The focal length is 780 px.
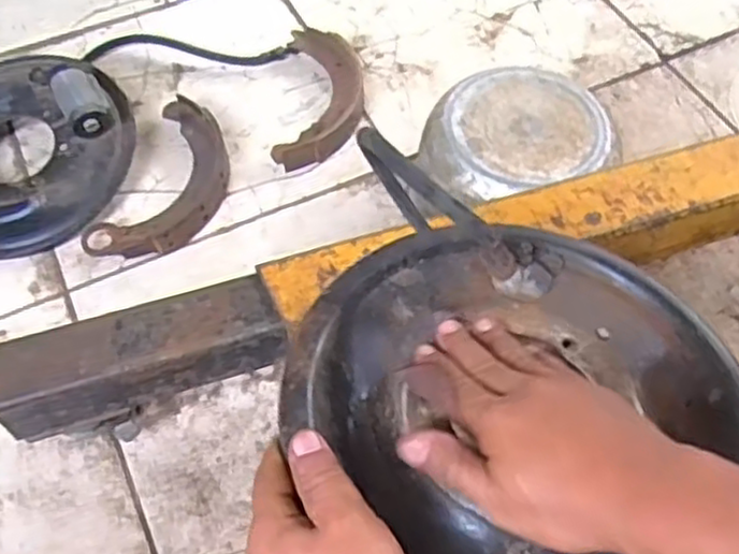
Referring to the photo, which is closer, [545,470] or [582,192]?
[545,470]

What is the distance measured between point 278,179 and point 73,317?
273 millimetres

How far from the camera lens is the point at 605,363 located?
471 mm

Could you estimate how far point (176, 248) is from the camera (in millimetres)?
857

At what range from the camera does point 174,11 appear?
1.069 m

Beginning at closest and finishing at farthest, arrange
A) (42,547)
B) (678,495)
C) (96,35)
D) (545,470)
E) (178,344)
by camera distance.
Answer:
(678,495) < (545,470) < (178,344) < (42,547) < (96,35)

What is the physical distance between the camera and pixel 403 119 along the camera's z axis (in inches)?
38.14

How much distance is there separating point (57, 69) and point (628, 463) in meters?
0.797

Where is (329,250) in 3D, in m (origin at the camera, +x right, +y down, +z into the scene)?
(-0.035, -0.023, 0.671)

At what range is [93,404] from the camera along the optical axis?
2.077 ft

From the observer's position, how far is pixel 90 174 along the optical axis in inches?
34.36

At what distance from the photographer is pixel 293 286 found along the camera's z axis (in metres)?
0.648

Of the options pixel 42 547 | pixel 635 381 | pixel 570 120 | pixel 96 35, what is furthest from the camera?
pixel 96 35

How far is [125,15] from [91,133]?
0.270 meters

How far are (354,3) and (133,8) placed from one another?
0.303 m

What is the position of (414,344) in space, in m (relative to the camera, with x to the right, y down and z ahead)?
(0.026, 0.040, 0.463)

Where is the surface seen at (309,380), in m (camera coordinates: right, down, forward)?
(-0.033, 0.058, 0.437)

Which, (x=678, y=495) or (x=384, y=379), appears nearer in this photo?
(x=678, y=495)

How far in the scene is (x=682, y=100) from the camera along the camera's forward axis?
99.0 centimetres

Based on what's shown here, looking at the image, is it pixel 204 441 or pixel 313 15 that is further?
pixel 313 15

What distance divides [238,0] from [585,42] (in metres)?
0.477

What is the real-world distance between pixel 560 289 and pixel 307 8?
0.714 m

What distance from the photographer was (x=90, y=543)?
0.699 metres
